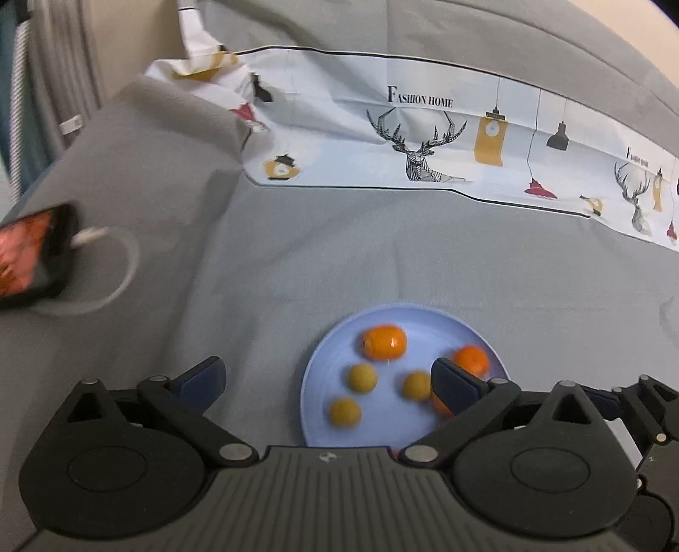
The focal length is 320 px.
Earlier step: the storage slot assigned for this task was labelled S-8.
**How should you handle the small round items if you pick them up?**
Grip each one gently so it isn't squashed and doesn't roll away.

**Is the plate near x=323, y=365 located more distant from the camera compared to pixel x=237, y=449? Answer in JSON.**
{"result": true}

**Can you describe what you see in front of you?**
A bluish plate holding small orange and olive-coloured round items rests on a grey cloth printed with deer heads, lamps and clocks. My black gripper is in the foreground, and a phone-like device with a white cable is at the left edge.

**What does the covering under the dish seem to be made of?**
Fabric or a cloth-like sheet

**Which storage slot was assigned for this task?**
Slot S-8

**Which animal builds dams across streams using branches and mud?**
The beaver

